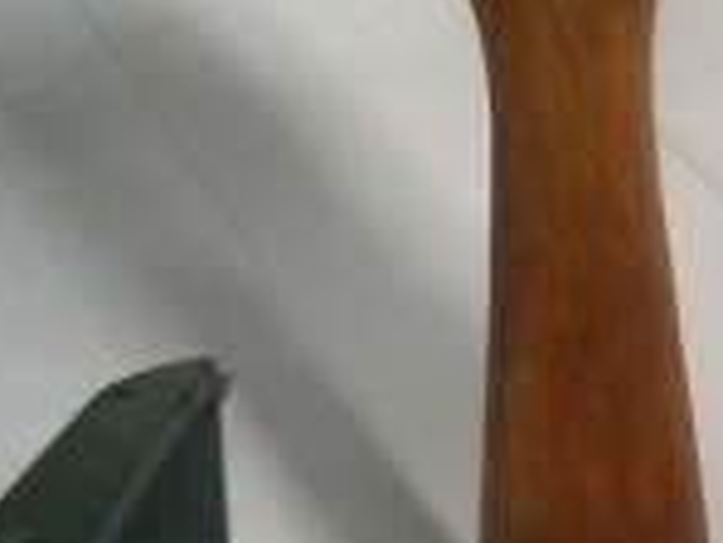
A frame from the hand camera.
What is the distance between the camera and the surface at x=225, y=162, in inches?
approximately 10.1 in
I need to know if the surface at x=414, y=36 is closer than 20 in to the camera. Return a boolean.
true
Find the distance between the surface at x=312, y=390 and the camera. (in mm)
approximately 215 mm
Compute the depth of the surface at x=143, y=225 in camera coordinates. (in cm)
approximately 24.7 cm
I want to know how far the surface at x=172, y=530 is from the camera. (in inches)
approximately 3.4 in
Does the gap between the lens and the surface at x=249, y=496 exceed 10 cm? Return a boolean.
true
